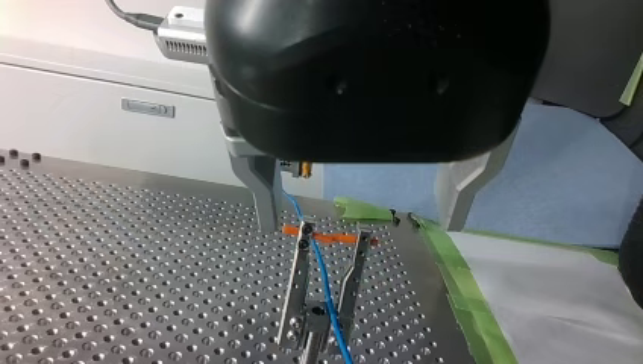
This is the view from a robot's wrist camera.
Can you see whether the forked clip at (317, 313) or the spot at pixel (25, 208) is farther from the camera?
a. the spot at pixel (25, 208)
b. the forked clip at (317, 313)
a
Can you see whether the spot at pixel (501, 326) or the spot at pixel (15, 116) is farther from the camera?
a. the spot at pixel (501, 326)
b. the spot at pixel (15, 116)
b
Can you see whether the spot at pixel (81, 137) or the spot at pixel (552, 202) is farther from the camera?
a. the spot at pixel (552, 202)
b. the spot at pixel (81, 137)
b
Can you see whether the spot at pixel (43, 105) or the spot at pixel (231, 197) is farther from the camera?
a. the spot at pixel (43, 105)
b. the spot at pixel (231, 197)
a
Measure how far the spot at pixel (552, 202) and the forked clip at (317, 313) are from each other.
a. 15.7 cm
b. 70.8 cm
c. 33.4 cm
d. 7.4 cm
b
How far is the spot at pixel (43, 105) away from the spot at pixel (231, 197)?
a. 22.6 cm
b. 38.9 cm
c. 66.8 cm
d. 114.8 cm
c
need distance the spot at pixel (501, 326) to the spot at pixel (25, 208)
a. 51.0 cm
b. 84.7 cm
a
